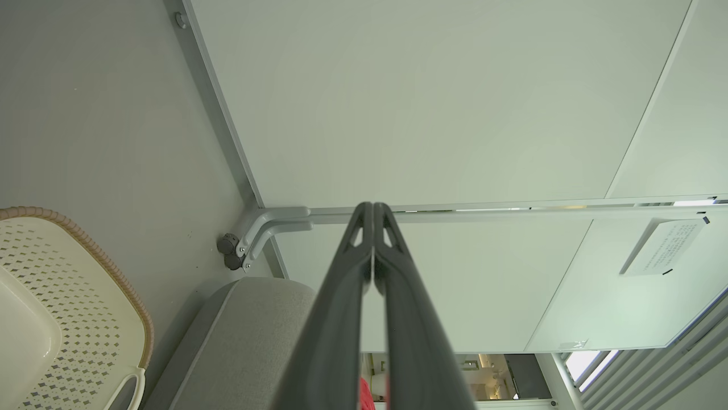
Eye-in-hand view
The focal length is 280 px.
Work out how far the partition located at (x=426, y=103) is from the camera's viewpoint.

28.7 inches.

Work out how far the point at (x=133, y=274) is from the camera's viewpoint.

21.7 inches.

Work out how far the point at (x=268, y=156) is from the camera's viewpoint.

33.7 inches.

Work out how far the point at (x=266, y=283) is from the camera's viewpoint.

27.9 inches.

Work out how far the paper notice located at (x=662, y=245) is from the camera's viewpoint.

39.4 inches.

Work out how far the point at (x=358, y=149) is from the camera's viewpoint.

32.5 inches.

